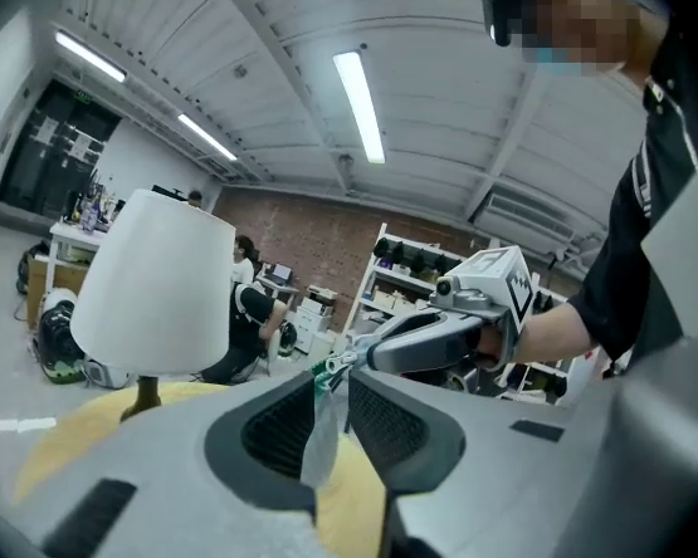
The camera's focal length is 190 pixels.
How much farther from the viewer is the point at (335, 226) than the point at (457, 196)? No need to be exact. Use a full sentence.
The front-to-back separation from the point at (457, 196) back to the point at (335, 226) is 0.7m.

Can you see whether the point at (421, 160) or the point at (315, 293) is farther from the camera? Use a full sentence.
Of the point at (421, 160) and the point at (315, 293), the one with the larger depth is the point at (315, 293).

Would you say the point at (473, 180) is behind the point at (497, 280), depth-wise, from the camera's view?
yes

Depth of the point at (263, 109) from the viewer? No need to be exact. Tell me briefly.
The point at (263, 109) lies at roughly 1.9m from the camera.

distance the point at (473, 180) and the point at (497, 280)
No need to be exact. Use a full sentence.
From the point at (473, 180) to the point at (497, 280) it is 2.9m.

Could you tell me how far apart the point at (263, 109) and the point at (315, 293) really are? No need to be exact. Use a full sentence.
The vector from the point at (263, 109) to the point at (315, 293) has a length of 2.8m.

